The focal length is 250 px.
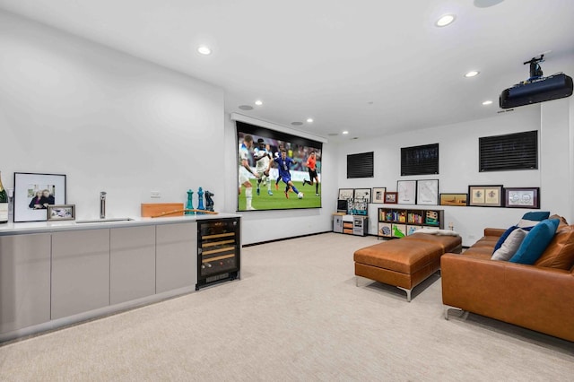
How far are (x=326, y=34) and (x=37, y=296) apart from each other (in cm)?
379

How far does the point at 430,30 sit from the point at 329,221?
5.98 m

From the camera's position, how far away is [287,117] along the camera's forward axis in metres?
5.73

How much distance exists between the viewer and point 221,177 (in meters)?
4.10

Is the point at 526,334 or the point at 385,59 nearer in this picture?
the point at 526,334

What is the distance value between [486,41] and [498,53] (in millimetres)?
393

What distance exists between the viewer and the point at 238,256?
3.60 meters

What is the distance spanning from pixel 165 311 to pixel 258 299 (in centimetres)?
100

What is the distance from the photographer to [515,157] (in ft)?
17.1

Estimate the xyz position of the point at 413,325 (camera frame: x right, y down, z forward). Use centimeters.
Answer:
(121, 128, 237)

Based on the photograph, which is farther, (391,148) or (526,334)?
(391,148)

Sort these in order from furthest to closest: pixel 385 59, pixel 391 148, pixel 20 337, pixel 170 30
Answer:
pixel 391 148, pixel 385 59, pixel 170 30, pixel 20 337

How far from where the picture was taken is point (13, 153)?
8.10ft

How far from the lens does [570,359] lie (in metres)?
1.87

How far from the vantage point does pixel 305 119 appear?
586 centimetres

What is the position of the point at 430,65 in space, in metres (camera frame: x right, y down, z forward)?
(1.94, -1.68, 3.35)

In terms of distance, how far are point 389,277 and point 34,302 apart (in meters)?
3.57

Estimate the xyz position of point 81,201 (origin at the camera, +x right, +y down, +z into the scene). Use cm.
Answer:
(-232, 12, 281)

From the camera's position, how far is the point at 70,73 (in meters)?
2.77

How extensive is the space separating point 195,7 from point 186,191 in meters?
2.28

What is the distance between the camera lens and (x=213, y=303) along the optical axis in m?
2.83

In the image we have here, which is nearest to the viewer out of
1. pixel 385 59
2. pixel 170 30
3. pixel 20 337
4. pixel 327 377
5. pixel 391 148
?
pixel 327 377
